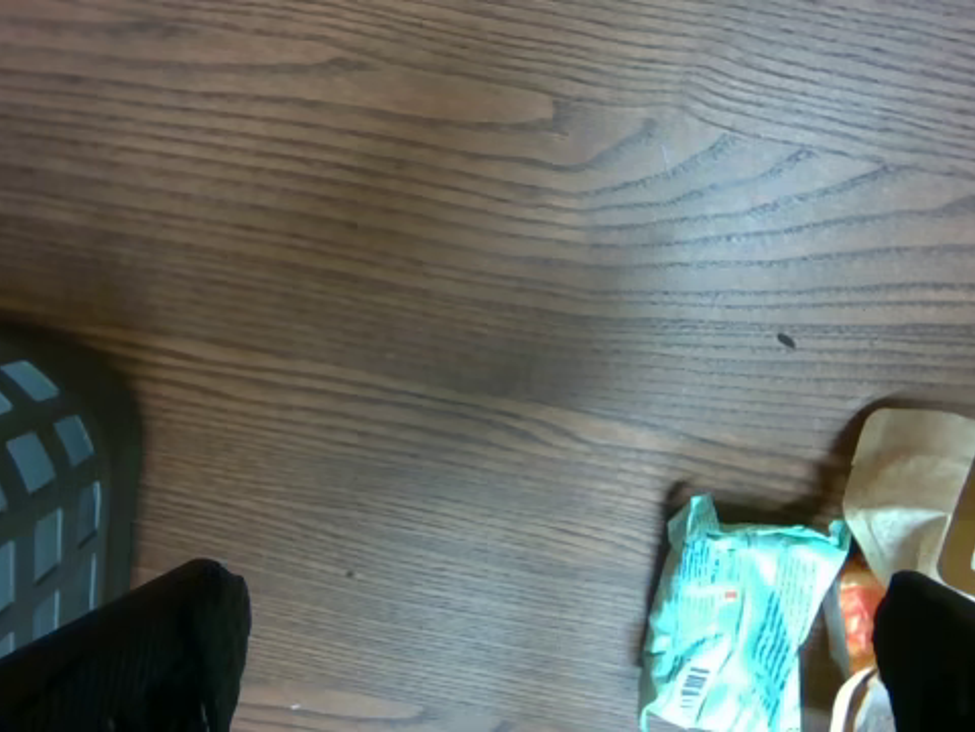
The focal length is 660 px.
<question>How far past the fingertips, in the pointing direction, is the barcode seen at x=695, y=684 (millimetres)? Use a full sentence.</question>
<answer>The barcode seen at x=695, y=684 lies ahead of the gripper tips, along the gripper axis, by 126 mm.</answer>
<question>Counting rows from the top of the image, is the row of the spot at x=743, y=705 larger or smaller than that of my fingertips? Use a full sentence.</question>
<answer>The row number is larger for the spot at x=743, y=705.</answer>
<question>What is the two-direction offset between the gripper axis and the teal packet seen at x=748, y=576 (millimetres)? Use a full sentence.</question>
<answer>To center the teal packet seen at x=748, y=576 on the tool axis, the gripper moves 78 mm right and 120 mm down.</answer>
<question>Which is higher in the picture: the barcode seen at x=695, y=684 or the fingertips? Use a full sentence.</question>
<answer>In the picture, the fingertips appear higher than the barcode seen at x=695, y=684.</answer>
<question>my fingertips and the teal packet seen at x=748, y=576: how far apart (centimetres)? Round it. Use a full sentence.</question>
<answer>The Euclidean distance from the gripper fingertips to the teal packet seen at x=748, y=576 is 19 cm.</answer>
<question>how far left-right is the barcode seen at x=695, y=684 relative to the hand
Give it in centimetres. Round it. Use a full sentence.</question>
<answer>Lining my fingers up with the barcode seen at x=695, y=684 takes a sideways move of 6 cm right.</answer>
